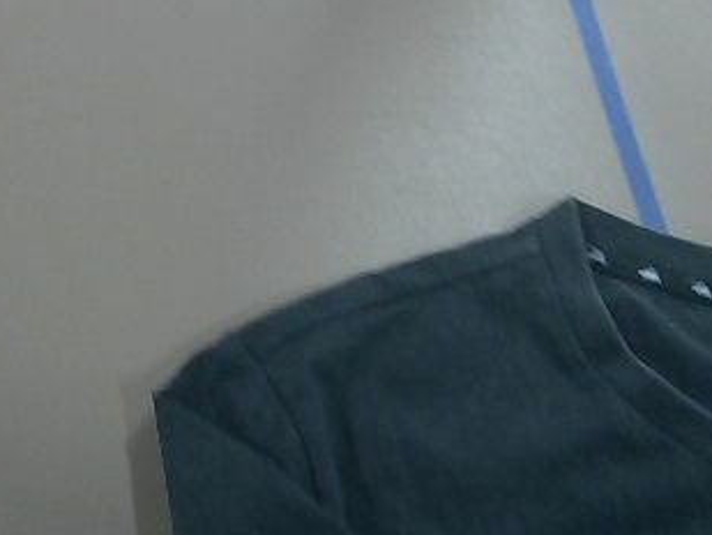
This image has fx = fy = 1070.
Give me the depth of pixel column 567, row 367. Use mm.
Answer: 390 millimeters.
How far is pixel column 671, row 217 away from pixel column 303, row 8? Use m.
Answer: 0.171 meters.
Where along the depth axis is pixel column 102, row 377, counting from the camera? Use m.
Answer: 0.356 meters.
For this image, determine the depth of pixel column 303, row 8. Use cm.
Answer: 43.8 centimeters.
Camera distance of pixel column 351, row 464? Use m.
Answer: 0.357 meters.
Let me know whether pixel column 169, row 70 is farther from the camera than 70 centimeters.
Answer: No.
